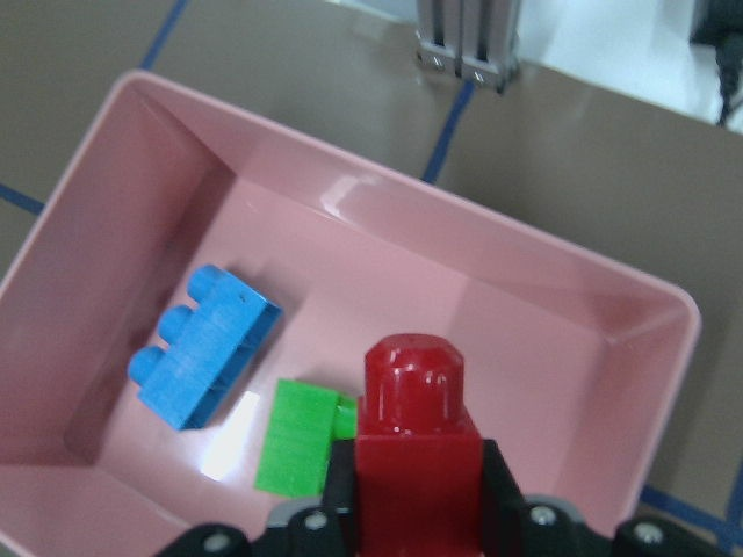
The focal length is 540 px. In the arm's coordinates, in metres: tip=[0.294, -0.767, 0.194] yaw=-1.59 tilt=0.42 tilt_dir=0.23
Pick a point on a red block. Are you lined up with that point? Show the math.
Red block: at (419, 441)
Where the gripper would land: (413, 472)
Offset right in the image ≈ 0.004 m
Offset up in the image ≈ 0.008 m
Image right, in the arm's axes = (cos(yaw), sin(yaw)) = (cos(-1.59), sin(-1.59)) = (-0.019, -1.000)
Image up, in the arm's axes = (-sin(yaw), cos(yaw)) = (1.000, -0.019)
Move = offset right * image right + offset up * image up = 0.004 * (-0.019, -1.000) + 0.008 * (1.000, -0.019) = (0.008, -0.004) m
Target = tip + move = (0.294, -0.767) + (0.008, -0.004) = (0.302, -0.771) m
Distance to move = sqrt(0.008^2 + (-0.004)^2) = 0.009 m
Lined up (within 0.02 m)? 0.009 < 0.02, so yes
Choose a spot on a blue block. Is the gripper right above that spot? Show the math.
Blue block: at (215, 337)
Where the gripper would land: (413, 472)
Offset right in the image ≈ -0.127 m
Offset up in the image ≈ 0.073 m
Image right, in the arm's axes = (cos(yaw), sin(yaw)) = (cos(-1.59), sin(-1.59)) = (-0.019, -1.000)
Image up, in the arm's axes = (-sin(yaw), cos(yaw)) = (1.000, -0.019)
Move = offset right * image right + offset up * image up = -0.127 * (-0.019, -1.000) + 0.073 * (1.000, -0.019) = (0.075, 0.126) m
Target = tip + move = (0.294, -0.767) + (0.075, 0.126) = (0.369, -0.641) m
Distance to move = sqrt(0.075^2 + 0.126^2) = 0.147 m
Lined up (within 0.02 m)? 0.147 >= 0.02, so no
